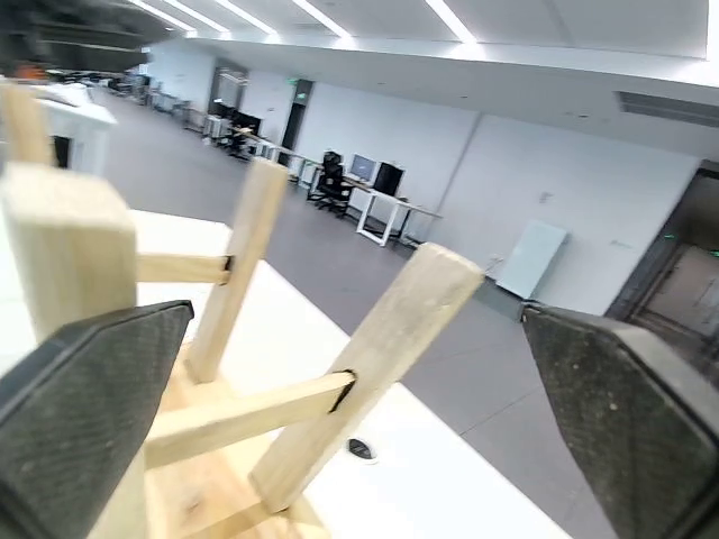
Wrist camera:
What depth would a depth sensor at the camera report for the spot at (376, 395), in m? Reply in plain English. From the lens, the spot at (376, 395) is about 0.20 m away.
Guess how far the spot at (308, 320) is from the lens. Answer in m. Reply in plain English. The range from the camera to the spot at (308, 320) is 0.55 m.
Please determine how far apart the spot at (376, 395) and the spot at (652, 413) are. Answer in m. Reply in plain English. The estimated distance from the spot at (652, 413) to the spot at (376, 395) is 0.15 m.
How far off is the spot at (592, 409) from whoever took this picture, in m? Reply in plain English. The spot at (592, 409) lies at roughly 0.07 m from the camera.
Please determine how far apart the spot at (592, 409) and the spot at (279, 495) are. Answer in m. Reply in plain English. Measured in 3D, the distance from the spot at (592, 409) to the spot at (279, 495) is 0.23 m.
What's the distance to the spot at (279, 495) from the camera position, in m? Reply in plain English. In this image, the depth of the spot at (279, 495) is roughly 0.24 m.
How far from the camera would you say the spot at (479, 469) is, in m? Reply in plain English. Seen from the camera, the spot at (479, 469) lies at a depth of 0.38 m.
